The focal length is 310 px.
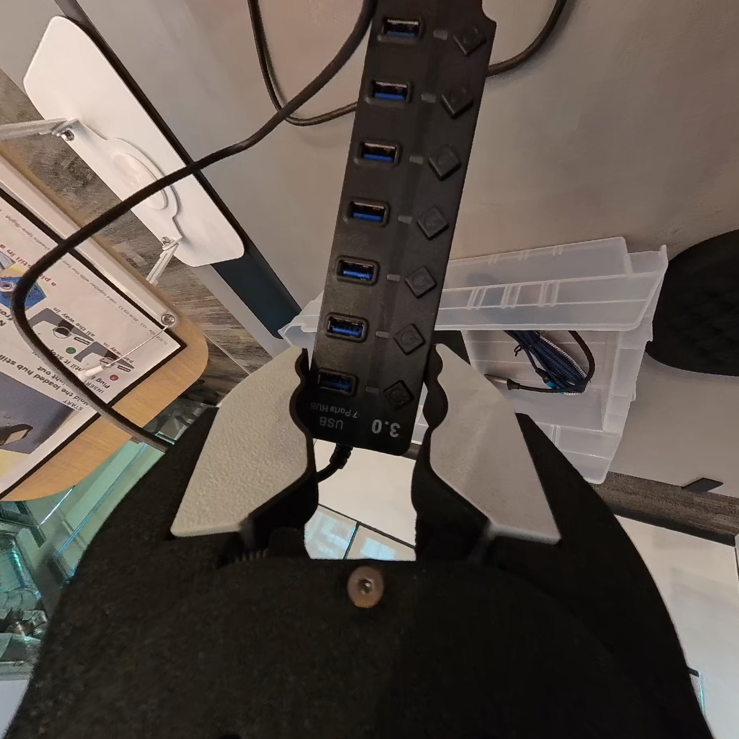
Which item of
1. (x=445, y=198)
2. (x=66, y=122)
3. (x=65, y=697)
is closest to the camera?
(x=65, y=697)

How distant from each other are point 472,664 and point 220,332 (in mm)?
2817

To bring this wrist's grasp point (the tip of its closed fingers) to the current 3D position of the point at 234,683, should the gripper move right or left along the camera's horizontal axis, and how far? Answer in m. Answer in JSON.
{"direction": "left", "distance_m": 0.016}

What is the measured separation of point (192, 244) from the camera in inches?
16.86

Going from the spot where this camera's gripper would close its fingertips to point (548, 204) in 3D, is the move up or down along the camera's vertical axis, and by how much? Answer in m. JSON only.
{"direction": "up", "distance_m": 0.109}

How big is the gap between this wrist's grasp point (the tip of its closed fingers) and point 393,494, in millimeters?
2979

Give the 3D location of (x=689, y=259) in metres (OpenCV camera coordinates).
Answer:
(0.211, -0.073, 0.204)

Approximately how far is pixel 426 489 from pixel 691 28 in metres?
0.237

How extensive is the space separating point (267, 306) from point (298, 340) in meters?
0.189

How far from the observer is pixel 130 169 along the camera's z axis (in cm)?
34.7

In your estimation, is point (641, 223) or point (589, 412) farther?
point (589, 412)

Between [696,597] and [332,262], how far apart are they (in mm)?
2825

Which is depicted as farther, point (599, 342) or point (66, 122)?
point (66, 122)

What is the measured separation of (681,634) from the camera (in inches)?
67.23

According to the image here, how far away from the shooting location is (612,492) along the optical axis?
2.007 m

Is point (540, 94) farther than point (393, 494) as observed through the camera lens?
No

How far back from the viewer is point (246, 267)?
0.426 meters

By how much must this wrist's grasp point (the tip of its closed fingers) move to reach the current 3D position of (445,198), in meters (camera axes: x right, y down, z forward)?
(0.029, -0.055, -0.028)

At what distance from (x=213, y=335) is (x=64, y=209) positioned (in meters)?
2.670

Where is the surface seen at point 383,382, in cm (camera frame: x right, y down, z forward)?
(0.6, 0.5, 12.2)

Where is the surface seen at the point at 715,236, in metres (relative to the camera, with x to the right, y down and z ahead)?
(0.219, -0.084, 0.196)

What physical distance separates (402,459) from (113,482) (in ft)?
15.954

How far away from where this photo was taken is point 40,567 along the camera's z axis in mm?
4257

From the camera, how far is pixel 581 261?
0.213m

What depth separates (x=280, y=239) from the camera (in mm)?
356

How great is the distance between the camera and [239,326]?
2.315 m

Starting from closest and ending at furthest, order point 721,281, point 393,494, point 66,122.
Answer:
point 721,281 → point 66,122 → point 393,494
